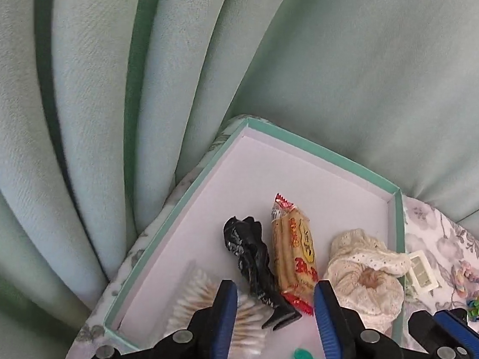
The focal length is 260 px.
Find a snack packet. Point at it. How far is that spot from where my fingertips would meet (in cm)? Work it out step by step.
Where the fingertips would meet: at (271, 284), depth ≈ 13.1 cm
Snack packet: at (292, 238), depth ≈ 24.7 cm
Forward = object depth - fingertip depth = 24.7 - 13.1 = 11.6 cm
Right of the fingertips ≈ 2.0 cm
Down from the fingertips ≈ -1.4 cm
Total distance = √(forward² + right² + down²) = √(11.6² + 2.0² + (-1.4)²) = 11.9 cm
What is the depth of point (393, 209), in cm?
34.2
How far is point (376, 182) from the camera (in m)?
0.354
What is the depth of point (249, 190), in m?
0.301
